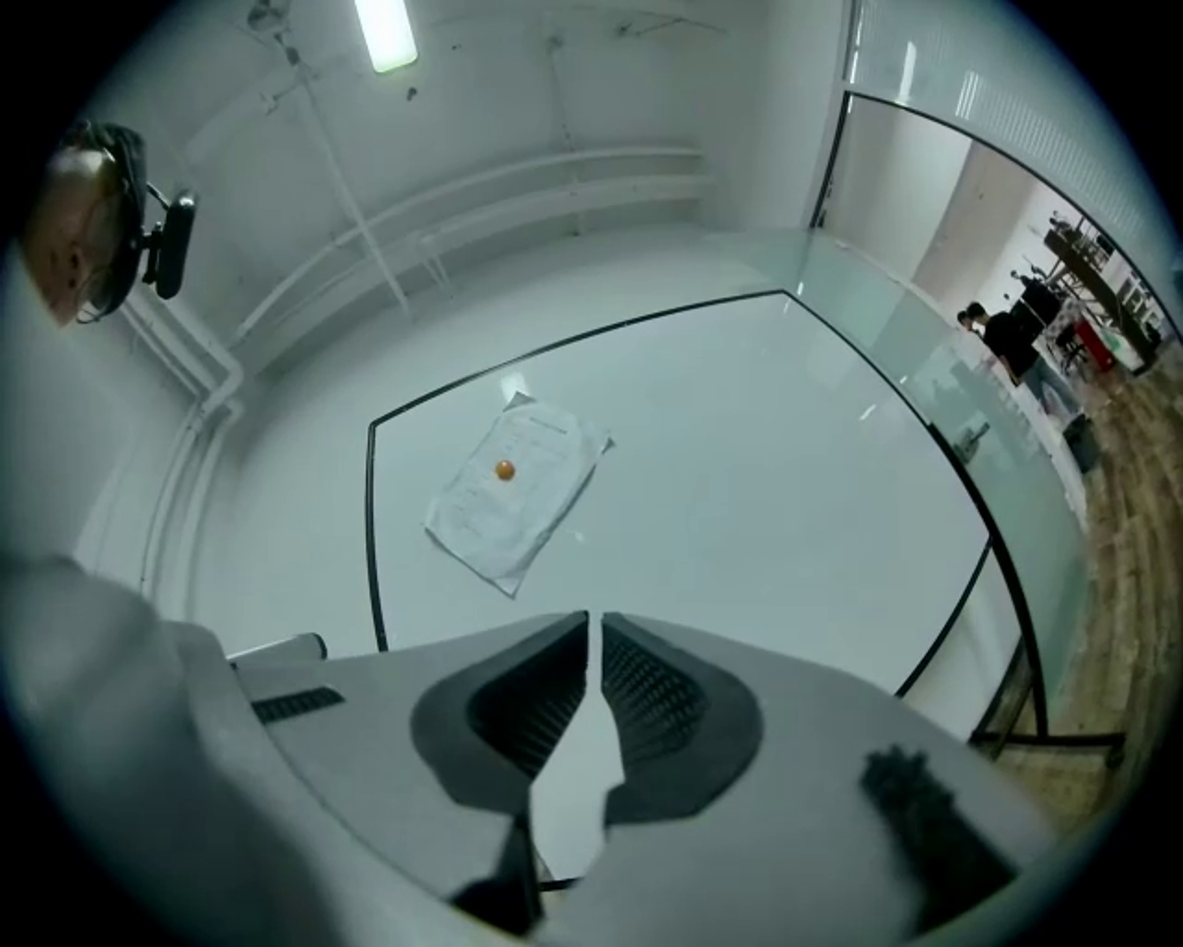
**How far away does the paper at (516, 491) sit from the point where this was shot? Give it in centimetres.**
Approximately 42.3 centimetres.

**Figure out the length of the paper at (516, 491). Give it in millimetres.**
Roughly 303 millimetres at its longest.

